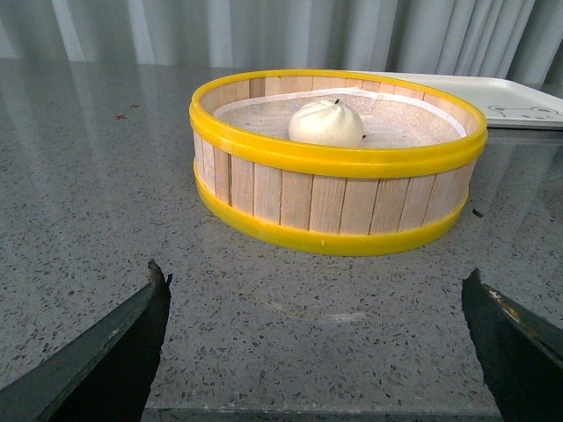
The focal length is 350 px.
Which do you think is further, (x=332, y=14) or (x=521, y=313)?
(x=332, y=14)

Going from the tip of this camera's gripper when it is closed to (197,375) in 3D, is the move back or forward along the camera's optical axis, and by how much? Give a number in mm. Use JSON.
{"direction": "forward", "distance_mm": 40}

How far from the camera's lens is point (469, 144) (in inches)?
7.99

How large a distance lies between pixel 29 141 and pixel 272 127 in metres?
0.241

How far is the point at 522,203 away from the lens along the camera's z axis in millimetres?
277

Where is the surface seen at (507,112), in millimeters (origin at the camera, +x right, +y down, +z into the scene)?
(330, -151, 509)

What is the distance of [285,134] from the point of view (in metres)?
0.304

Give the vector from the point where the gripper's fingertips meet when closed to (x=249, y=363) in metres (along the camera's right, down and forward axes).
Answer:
(-0.022, 0.041, 0.046)

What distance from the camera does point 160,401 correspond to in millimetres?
132

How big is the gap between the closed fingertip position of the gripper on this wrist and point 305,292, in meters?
0.086

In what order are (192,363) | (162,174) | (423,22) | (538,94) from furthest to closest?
(423,22) → (538,94) → (162,174) → (192,363)

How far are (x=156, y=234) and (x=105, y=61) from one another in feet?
2.171

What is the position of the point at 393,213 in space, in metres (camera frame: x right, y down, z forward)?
(0.064, -0.002, 0.199)

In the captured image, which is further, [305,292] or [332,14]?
[332,14]

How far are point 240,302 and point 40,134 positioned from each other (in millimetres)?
316

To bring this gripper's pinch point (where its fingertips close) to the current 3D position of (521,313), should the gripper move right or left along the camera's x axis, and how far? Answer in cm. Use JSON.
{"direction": "right", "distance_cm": 4.7}

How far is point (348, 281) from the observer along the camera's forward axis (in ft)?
0.636

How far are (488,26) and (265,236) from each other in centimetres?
71.9

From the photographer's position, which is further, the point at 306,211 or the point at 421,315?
the point at 306,211

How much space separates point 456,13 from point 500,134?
37.5cm

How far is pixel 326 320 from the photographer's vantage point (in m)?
0.169

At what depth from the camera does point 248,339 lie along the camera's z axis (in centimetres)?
15.7

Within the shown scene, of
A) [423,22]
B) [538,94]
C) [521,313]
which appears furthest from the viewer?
[423,22]

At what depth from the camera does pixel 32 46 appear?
704 mm

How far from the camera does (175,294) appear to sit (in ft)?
0.587

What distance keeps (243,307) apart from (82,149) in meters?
0.255

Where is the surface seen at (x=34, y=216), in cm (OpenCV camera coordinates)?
(-16.5, 0.0, 23.2)
